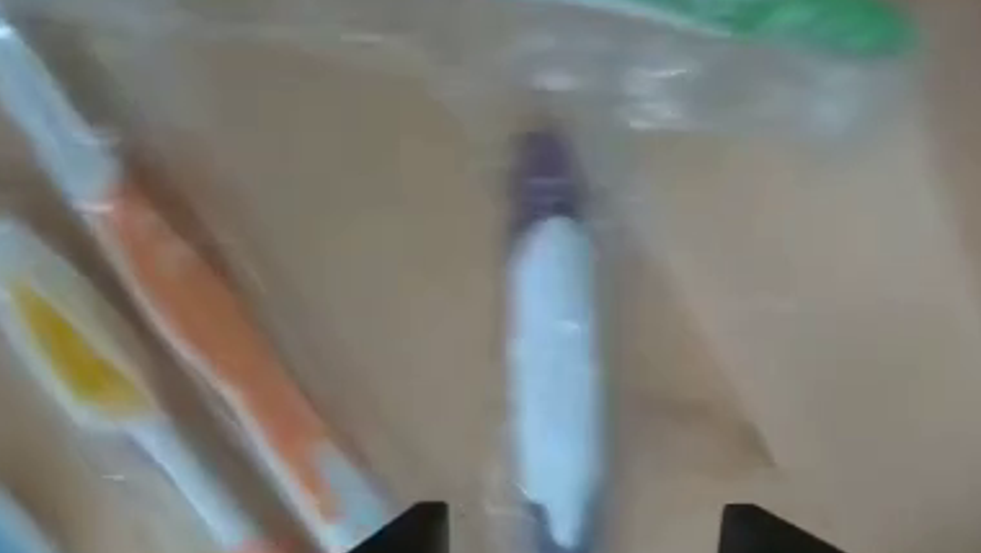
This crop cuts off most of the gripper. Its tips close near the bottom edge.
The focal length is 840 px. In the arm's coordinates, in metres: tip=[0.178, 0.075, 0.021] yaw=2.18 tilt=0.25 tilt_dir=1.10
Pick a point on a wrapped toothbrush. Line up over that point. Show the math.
Wrapped toothbrush: at (553, 417)
Where the gripper would land: (545, 390)
Error right in the image ≈ 0.002 m
Error up in the image ≈ -0.006 m
Image right, in the arm's axes = (cos(yaw), sin(yaw)) = (cos(2.18), sin(2.18)) = (-0.572, 0.820)
Image up, in the arm's axes = (-sin(yaw), cos(yaw)) = (-0.820, -0.572)
Move = error right × image right + error up × image up = 0.002 × (-0.572, 0.820) + (-0.006) × (-0.820, -0.572) = (0.004, 0.005) m
New position = tip + move = (0.178, 0.075) + (0.004, 0.005) = (0.182, 0.080) m
Distance to move = √(0.004² + 0.005²) = 0.006 m
Lined up before the move (within 0.02 m)? 0.006 < 0.02, so yes
